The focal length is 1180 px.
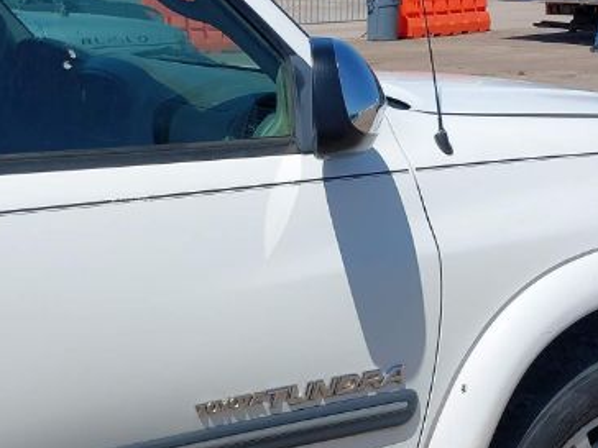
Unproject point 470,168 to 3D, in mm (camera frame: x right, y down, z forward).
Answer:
(362, -117, 2608)

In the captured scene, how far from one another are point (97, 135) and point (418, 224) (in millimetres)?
698

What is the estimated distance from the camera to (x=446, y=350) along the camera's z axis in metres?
2.59

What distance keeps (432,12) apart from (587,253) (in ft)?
57.8

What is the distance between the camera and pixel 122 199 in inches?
84.9

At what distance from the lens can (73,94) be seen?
2.38 m

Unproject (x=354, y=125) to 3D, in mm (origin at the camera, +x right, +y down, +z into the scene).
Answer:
(103, -188, 2327)

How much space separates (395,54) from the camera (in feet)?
55.2

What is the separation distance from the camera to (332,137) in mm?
2342

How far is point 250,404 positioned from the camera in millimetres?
2331

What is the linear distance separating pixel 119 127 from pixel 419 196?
0.65 metres

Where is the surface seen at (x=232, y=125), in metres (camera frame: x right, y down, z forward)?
(-0.14, -0.20, 2.45)

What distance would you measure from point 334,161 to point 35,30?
68 cm

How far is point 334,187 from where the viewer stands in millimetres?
2406

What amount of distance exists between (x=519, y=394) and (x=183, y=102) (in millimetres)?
1058

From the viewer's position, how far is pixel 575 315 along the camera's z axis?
8.86 ft

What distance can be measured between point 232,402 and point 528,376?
0.85 meters

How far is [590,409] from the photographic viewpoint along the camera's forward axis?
283cm
